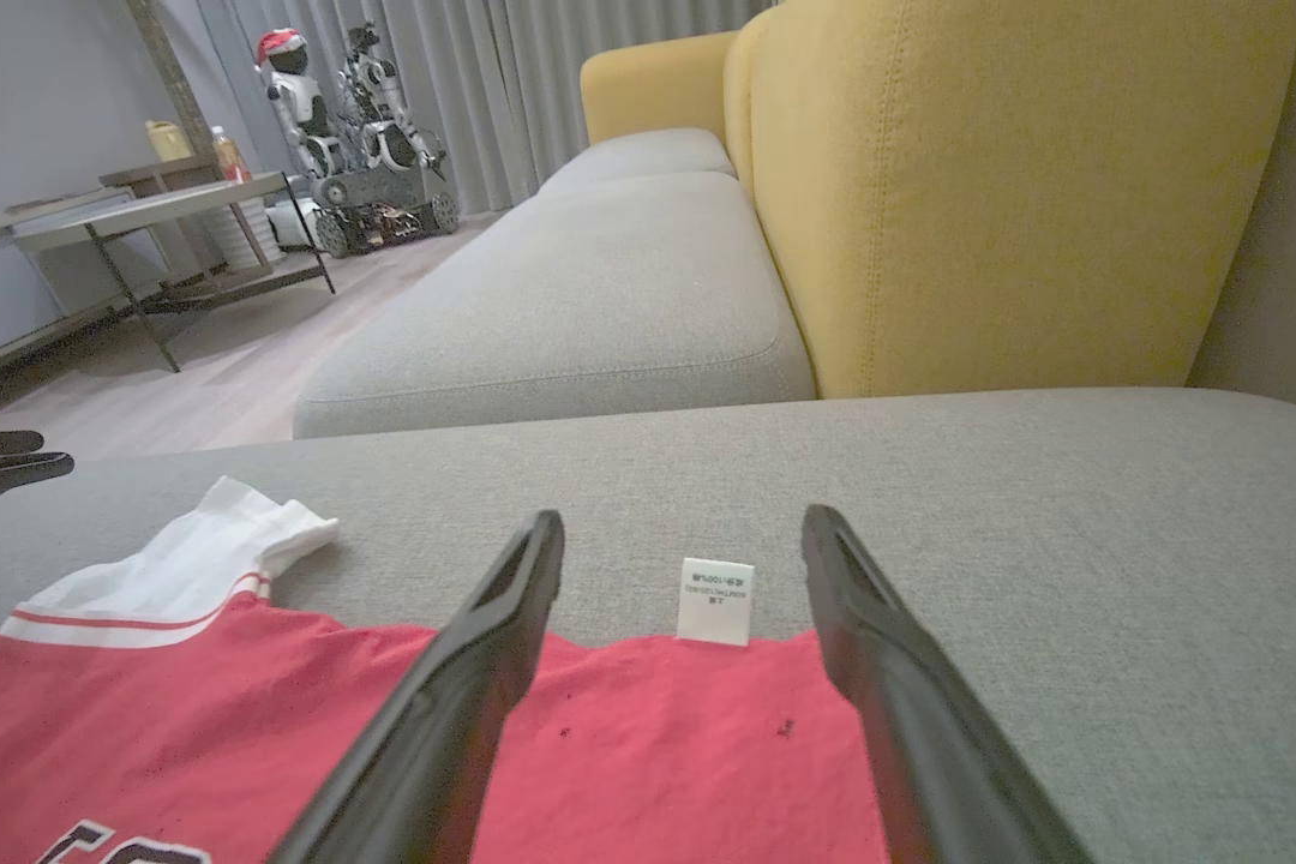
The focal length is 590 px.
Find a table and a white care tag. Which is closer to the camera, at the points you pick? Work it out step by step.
Table: pixel (150, 208), depth ~ 162.8 cm
White care tag: pixel (715, 600), depth ~ 21.6 cm
Depths: 21.6 < 162.8
Answer: white care tag
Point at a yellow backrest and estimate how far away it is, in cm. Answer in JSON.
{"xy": [987, 192], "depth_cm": 41.6}
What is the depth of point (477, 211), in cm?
348.3
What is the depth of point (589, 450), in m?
0.368
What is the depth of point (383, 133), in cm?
288.6
